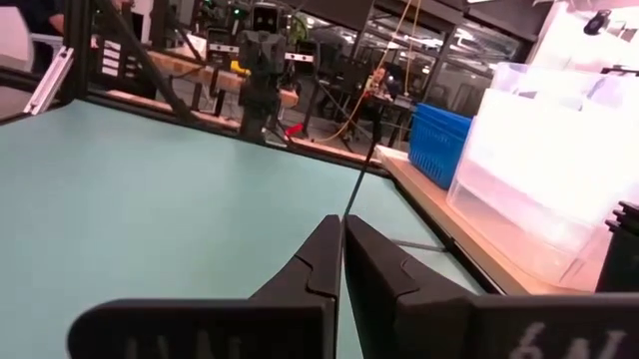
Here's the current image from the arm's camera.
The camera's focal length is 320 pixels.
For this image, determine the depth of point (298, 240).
17.2 inches
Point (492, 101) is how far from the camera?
10.6 inches
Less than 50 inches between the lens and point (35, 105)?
yes
